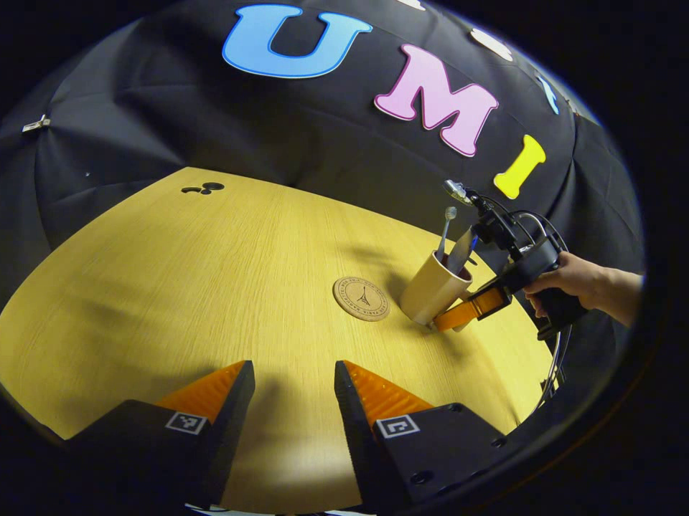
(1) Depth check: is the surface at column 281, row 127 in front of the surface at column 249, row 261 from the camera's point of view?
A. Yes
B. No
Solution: B. No
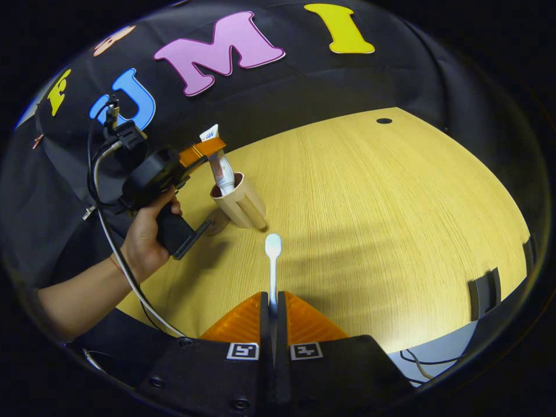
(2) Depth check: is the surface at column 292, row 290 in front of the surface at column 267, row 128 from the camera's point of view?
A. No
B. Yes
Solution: B. Yes
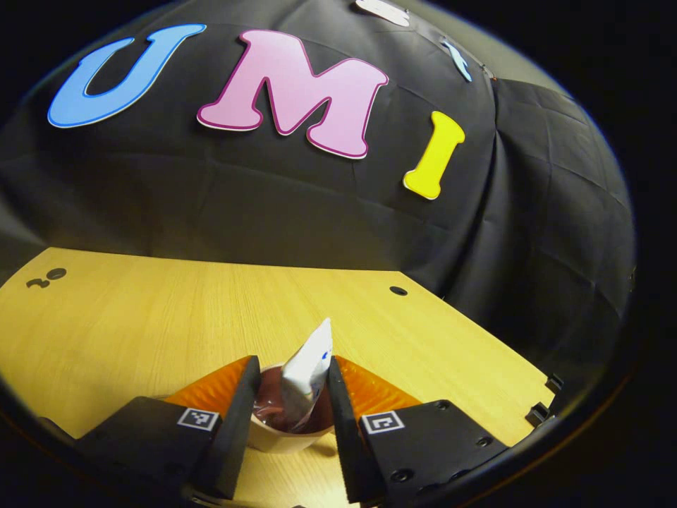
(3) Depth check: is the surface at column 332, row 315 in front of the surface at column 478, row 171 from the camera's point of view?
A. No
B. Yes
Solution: B. Yes
